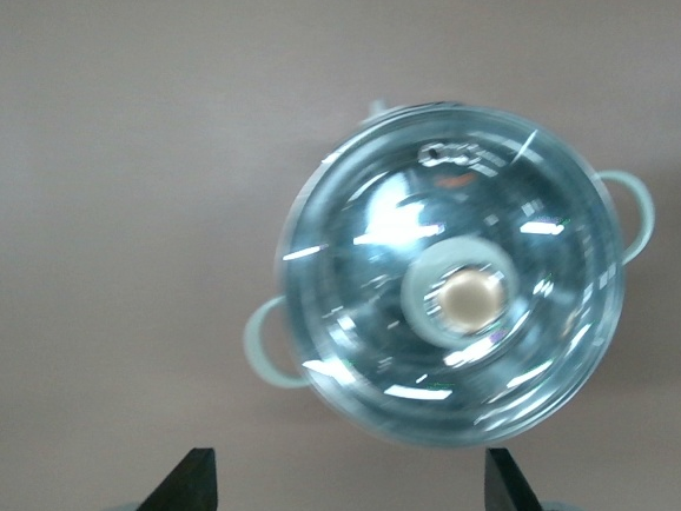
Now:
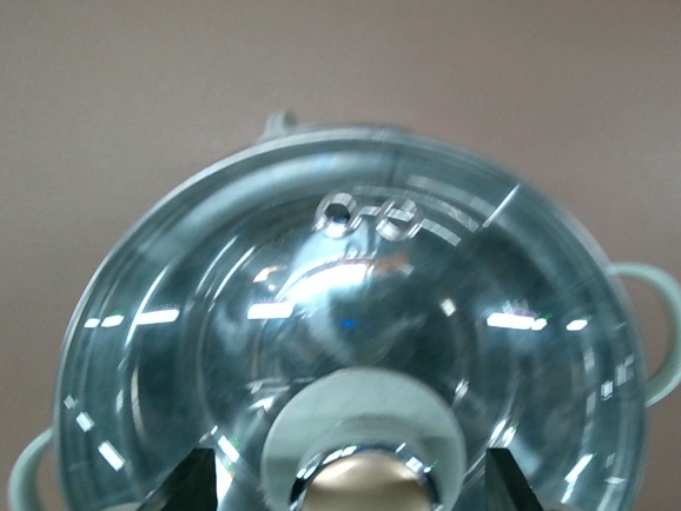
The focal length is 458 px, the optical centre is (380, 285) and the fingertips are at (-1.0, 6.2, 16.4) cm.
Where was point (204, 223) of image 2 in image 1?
[353, 168]
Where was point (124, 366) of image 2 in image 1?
[319, 254]
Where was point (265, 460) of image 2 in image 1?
[411, 288]
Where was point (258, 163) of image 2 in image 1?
[379, 131]
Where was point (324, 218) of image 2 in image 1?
[423, 157]
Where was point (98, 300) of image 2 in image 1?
[298, 222]
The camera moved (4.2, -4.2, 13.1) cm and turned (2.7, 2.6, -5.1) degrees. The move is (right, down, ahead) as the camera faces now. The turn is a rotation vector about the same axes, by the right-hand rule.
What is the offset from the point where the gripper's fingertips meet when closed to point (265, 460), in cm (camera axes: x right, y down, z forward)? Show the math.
In image 1: (411, 288)
Lens distortion: small
With the camera's turn undone = (411, 288) rotated by (-2.7, -2.6, 5.1) degrees = (389, 311)
Disparity in y = 311 − 460 = -149 px
Pixels from centre = 311 − 285 = 26 px
Depth = (focal length × move down − pixels from centre × move ahead) ÷ disparity = (458 × (-4.2) − 26 × 13.1) ÷ (-149) = (-1923.6 − 340.6) ÷ (-149) = -2264.2 ÷ (-149) = 15.2 cm
Right of the camera = (x − centre x) × depth ÷ focal length = (265 − 380) × 15.2 ÷ 458 = -3.8 cm
Down from the camera = (y − centre y) × depth ÷ focal length = (460 − 285) × 15.2 ÷ 458 = 5.8 cm
Offset = (right, down, depth) − fingertips = (-3.8, 5.8, 15.2) − (-1.0, 6.2, 16.4) = (-2.8, -0.4, -1.2) cm
If I closed now, would that point be between the fingertips? maybe
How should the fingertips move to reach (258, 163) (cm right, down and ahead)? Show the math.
In image 1: (379, 131)
Lens distortion: small
With the camera's turn undone = (379, 131) rotated by (-2.7, -2.6, 5.1) degrees = (371, 154)
Disparity in x = 371 − 258 = 113 px
Pixels from centre = 371 − 380 = -9 px
Depth = (focal length × move right − pixels from centre × move ahead) ÷ disparity = (458 × 4.2 − (-9) × 13.1) ÷ 113 = (1923.6 − (-117.9)) ÷ 113 = 2041.5 ÷ 113 = 18.1 cm
Right of the camera = (x − centre x) × depth ÷ focal length = (258 − 380) × 18.1 ÷ 458 = -4.8 cm
Down from the camera = (y − centre y) × depth ÷ focal length = (163 − 285) × 18.1 ÷ 458 = -4.8 cm
Offset = (right, down, depth) − fingertips = (-4.8, -4.8, 18.1) − (-1.0, 6.2, 16.4) = (-3.8, -11.0, 1.7) cm
If I closed now, would that point be between the fingertips? no
